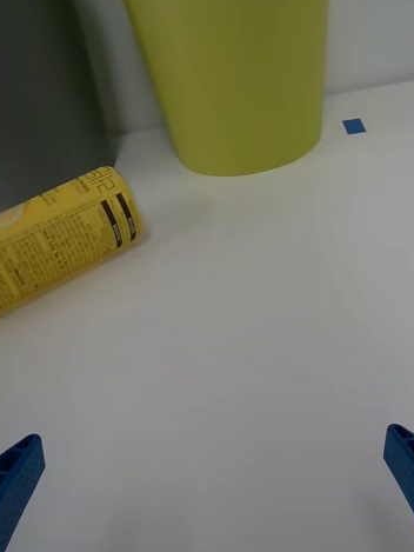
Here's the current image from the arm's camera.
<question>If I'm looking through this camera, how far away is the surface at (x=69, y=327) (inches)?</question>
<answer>Approximately 13.0 in</answer>
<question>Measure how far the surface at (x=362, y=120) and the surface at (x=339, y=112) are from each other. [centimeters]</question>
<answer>Approximately 3.9 cm</answer>
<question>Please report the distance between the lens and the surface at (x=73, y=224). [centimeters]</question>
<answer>Approximately 34.9 cm</answer>
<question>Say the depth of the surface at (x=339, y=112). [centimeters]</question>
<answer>Approximately 53.5 cm</answer>
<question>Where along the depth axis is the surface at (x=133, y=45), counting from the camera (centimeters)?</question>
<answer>Approximately 54.8 cm</answer>
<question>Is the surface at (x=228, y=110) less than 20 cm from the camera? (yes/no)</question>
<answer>No</answer>
